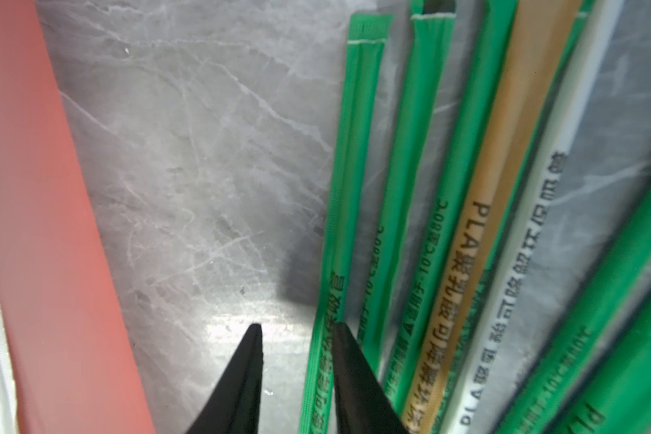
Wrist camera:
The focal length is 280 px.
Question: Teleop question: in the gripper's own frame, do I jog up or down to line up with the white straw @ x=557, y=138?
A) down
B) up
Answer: B

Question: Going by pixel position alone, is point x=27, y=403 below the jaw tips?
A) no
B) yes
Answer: B

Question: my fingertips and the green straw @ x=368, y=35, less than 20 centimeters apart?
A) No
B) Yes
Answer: B

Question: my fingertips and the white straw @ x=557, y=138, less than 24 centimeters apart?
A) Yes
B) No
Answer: A

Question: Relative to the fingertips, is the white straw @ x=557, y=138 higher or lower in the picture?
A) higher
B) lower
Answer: A

